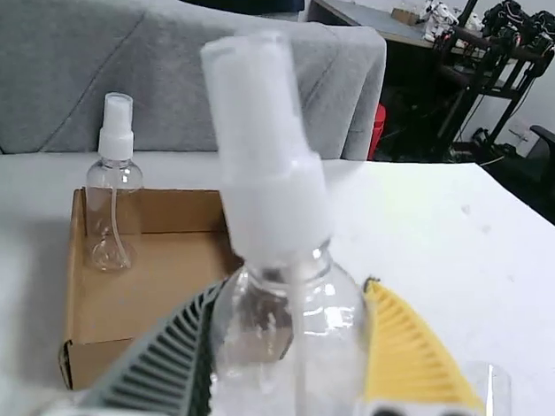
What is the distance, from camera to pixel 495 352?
0.378 meters

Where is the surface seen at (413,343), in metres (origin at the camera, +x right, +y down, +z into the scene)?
(0.030, 0.030, 0.089)

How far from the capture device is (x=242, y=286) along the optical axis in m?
0.093

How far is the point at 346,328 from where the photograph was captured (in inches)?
3.62

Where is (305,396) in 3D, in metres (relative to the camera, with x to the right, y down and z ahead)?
(0.006, 0.042, 0.091)

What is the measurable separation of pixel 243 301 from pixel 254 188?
3.0cm

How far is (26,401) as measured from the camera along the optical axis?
24.8 centimetres

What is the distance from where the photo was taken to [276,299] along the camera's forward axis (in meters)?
0.088

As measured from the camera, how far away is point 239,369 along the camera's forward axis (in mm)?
94

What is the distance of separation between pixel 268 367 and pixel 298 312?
16 mm

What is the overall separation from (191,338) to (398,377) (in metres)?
0.045

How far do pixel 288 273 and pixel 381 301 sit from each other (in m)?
0.032

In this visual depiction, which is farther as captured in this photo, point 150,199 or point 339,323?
point 150,199

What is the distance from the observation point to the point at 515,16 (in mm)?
1512

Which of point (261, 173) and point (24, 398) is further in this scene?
point (24, 398)

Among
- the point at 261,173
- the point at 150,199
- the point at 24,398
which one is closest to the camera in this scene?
the point at 261,173

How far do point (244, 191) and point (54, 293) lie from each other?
0.297 meters

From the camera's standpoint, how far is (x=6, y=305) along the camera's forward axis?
0.962 feet

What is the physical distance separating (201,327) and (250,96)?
0.055m

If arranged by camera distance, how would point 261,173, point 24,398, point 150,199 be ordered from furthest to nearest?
point 150,199
point 24,398
point 261,173

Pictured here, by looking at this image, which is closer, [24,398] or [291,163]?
[291,163]

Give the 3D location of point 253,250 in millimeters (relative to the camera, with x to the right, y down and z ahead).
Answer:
(-5, 9, 81)

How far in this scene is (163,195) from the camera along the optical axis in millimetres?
355
